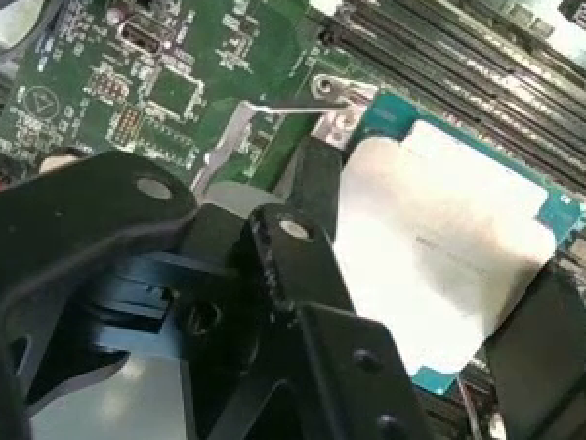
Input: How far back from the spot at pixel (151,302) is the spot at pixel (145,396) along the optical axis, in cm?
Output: 18.6
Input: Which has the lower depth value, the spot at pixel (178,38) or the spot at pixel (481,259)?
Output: spot at pixel (481,259)
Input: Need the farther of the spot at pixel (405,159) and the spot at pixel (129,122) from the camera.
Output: spot at pixel (129,122)
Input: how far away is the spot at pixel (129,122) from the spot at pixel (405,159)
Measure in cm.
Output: 18.0
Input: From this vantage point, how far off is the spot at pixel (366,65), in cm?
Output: 27.7
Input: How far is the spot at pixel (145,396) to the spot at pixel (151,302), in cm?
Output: 19.7
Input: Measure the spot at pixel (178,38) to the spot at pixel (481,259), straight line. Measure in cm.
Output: 17.2
